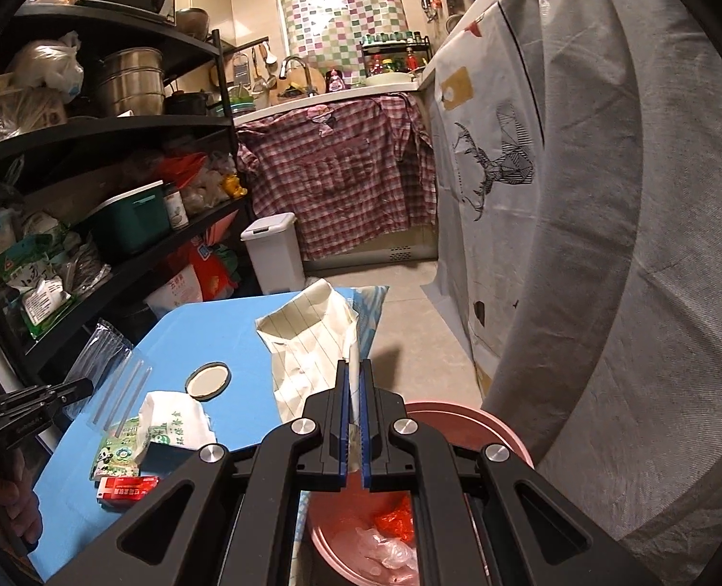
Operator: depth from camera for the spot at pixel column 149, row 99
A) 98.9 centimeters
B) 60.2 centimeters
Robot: B) 60.2 centimeters
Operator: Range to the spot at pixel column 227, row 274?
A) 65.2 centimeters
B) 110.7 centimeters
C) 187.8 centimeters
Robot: B) 110.7 centimeters
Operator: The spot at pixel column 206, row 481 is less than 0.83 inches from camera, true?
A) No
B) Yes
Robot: A) No
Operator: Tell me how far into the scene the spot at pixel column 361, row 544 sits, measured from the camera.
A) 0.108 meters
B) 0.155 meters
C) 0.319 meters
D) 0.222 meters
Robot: C) 0.319 meters
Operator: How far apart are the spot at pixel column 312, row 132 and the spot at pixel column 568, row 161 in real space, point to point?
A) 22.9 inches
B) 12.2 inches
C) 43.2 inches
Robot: C) 43.2 inches
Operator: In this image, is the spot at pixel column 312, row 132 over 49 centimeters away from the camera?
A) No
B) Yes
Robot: B) Yes
